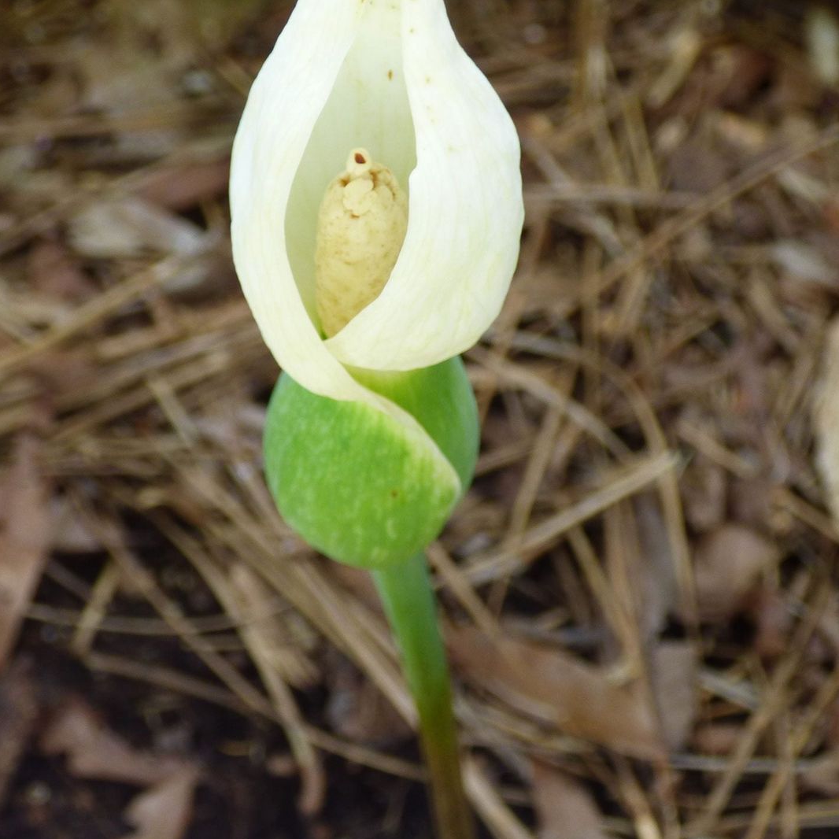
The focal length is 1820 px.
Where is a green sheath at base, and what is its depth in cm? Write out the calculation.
Location: (371, 463)
Edge pixels: (275, 499), (477, 422)
Size in pixels = sqrt((477 - 275)**2 + (499 - 422)**2) = 216 px
Actual size ~ 3.6 cm
Depth = focal length * actual size / size in pixels = 1820 * 3.6 / 216 = 30.3 cm
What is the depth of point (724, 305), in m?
0.495
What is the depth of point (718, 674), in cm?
43.2
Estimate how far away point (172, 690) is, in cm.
42.8
